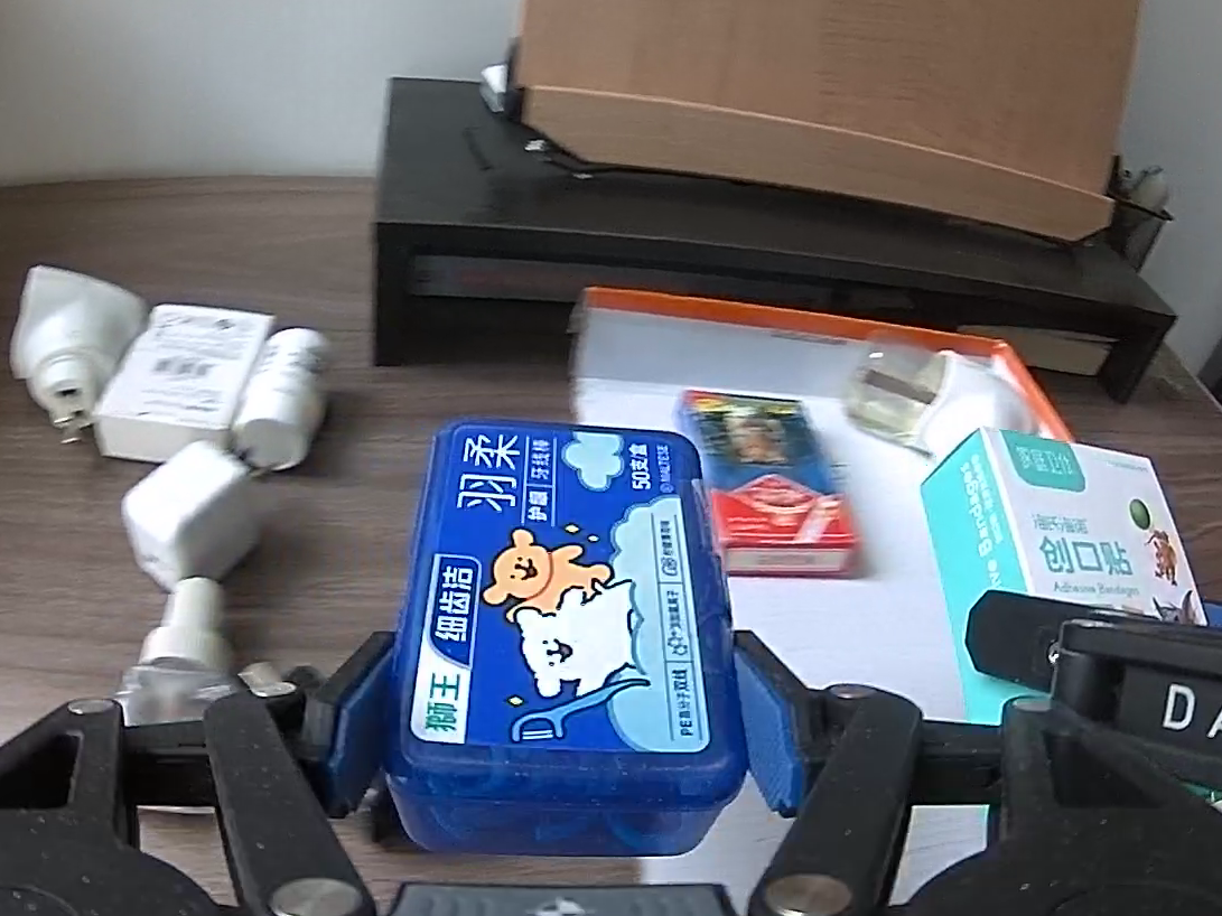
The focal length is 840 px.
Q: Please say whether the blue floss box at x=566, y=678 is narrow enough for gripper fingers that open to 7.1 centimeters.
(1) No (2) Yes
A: 2
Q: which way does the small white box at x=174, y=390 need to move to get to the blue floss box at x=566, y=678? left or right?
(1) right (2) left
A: 1
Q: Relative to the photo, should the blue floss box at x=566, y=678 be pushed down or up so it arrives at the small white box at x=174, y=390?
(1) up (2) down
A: 1
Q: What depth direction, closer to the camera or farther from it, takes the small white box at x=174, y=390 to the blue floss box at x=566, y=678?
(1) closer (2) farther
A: 1
